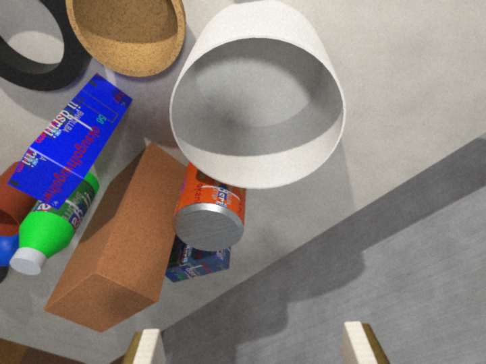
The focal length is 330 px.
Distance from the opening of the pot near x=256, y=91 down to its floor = 97 mm
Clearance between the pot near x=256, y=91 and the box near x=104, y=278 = 82 mm
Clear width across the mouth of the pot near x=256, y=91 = 128 mm
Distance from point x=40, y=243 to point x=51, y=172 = 133 mm
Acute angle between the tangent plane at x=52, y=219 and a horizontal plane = 90 degrees
